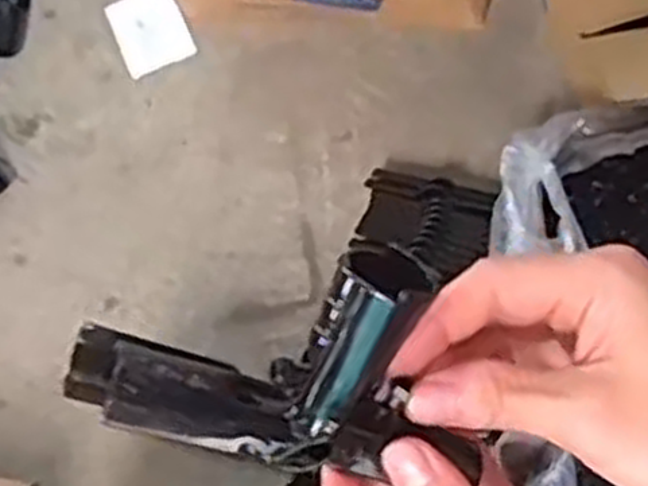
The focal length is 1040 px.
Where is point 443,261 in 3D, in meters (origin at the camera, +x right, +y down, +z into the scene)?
(0.107, 0.017, 0.916)

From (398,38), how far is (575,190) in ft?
0.845

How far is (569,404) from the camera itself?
320mm

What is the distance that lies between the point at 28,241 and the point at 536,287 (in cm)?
78.9

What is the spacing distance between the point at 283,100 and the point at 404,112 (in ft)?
0.400

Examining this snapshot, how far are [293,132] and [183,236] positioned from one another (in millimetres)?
141

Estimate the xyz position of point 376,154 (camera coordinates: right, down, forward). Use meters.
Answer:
(0.053, -0.083, 0.994)

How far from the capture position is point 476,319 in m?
0.341

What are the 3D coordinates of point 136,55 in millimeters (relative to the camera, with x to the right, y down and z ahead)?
(-173, -183, 1107)

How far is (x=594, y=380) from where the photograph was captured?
1.051 feet

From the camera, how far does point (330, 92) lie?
1.030 meters

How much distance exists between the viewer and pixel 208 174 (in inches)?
40.79

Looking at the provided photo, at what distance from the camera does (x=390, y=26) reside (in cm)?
102.9

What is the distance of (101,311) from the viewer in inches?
39.22

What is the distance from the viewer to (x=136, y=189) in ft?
3.424

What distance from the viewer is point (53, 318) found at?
3.299ft
